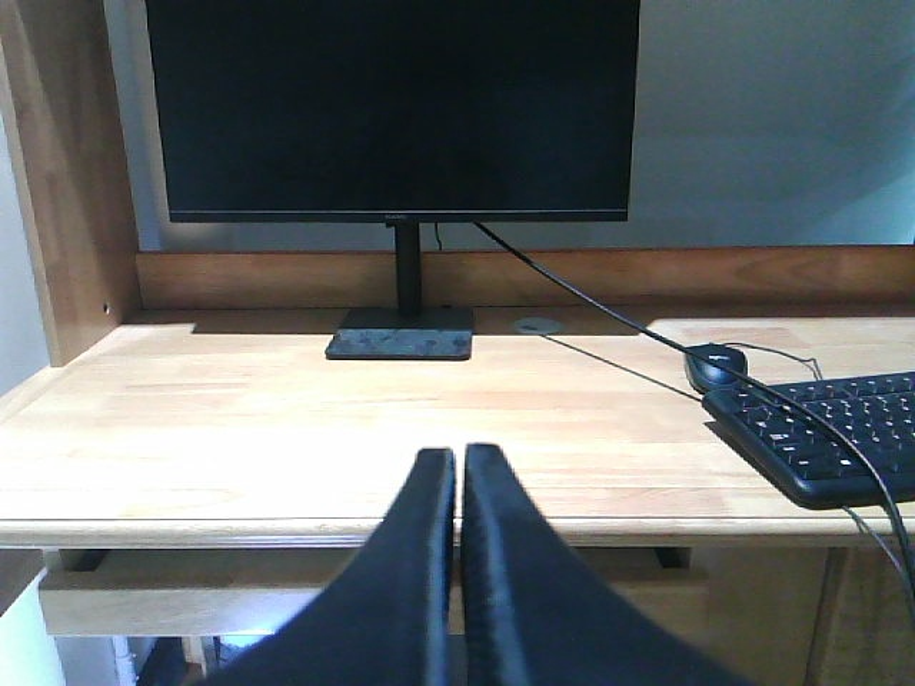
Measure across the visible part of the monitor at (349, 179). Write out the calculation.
Real size: about 54.9 cm
Edges: (166, 179), (629, 179)
Size in pixels = 629 - 166 = 463 px
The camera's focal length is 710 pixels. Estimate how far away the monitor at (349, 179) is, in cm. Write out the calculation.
Depth = focal length * real size / size in pixels = 710 * 54.9 / 463 = 84.2 cm
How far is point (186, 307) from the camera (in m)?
1.028
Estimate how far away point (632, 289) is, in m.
1.044
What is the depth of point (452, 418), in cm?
70.1
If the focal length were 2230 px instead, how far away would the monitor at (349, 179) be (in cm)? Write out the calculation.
Depth = focal length * real size / size in pixels = 2230 * 54.9 / 463 = 264.4 cm
